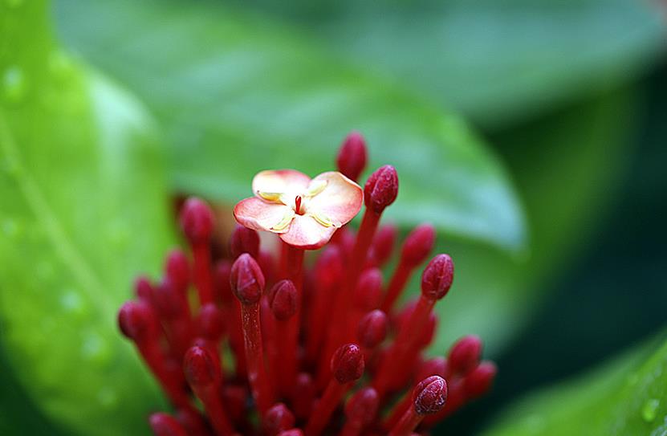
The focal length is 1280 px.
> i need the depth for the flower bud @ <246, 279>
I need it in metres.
0.163 m
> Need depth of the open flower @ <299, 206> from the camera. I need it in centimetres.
16.7 cm
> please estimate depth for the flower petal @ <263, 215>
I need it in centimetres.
16.5 cm
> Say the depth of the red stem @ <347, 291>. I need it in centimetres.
18.5 cm
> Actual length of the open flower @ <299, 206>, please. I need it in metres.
0.017 m
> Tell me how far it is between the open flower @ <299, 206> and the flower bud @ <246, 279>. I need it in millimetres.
12 mm
